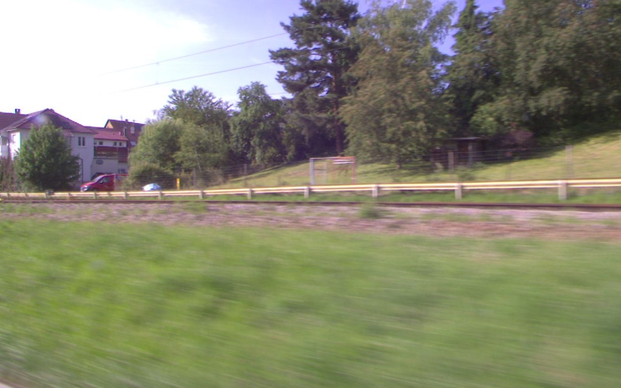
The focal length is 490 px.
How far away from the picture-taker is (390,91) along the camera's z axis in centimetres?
3495

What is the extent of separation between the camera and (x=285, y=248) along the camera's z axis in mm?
7653

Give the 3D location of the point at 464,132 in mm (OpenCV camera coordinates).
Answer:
(11445, -4404, 35448)

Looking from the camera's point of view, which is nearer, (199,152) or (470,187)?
(470,187)

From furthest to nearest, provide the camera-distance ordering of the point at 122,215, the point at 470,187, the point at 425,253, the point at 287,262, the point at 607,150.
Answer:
the point at 607,150, the point at 470,187, the point at 122,215, the point at 425,253, the point at 287,262

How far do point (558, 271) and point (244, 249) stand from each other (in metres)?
4.42

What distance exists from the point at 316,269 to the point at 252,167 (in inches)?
2090

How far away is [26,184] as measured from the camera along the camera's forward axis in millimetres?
53683

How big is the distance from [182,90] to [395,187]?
4809 cm

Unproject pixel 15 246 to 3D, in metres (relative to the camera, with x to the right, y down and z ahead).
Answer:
(-5.62, 0.95, 9.72)

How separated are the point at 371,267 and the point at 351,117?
32.1 meters

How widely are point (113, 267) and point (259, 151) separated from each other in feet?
154

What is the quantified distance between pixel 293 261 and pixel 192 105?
191 ft

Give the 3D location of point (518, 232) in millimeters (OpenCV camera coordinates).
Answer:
(4362, 769, 9991)

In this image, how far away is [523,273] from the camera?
5.63 m

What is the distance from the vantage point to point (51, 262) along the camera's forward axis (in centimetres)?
681

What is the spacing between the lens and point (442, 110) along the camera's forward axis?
114 feet

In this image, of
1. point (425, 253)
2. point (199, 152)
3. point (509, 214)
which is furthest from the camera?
point (199, 152)

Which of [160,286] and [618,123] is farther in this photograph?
[618,123]

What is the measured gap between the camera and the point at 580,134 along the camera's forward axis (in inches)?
1442

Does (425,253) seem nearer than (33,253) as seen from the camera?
Yes

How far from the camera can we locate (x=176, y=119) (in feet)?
197

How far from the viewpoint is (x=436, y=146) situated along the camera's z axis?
1331 inches
